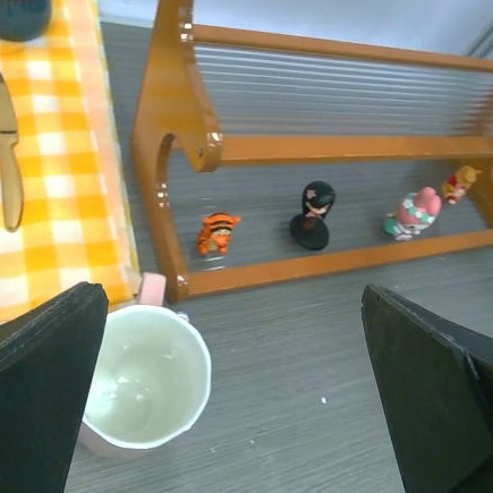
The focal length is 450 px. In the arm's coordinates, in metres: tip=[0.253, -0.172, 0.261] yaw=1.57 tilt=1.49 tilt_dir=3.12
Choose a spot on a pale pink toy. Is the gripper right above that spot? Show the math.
Pale pink toy: at (417, 212)
Going straight down, the gripper lands at: (130, 434)
Gap right in the picture ≈ 0.264 m
Gap up in the picture ≈ 0.228 m
Picture right, in the arm's axes = (cos(yaw), sin(yaw)) = (cos(1.57), sin(1.57)) = (0.001, 1.000)
Picture up, in the arm's axes = (-sin(yaw), cos(yaw)) = (-1.000, 0.001)
Move = gap right * picture right + gap up * picture up = 0.264 * (0.001, 1.000) + 0.228 * (-1.000, 0.001) = (-0.228, 0.264) m
Goal = tip + move = (0.253, -0.172) + (-0.228, 0.264) = (0.025, 0.092) m
Length of the move = sqrt((-0.228)^2 + 0.264^2) = 0.349 m
Lined up (within 0.02 m)? 0.349 >= 0.02, so no
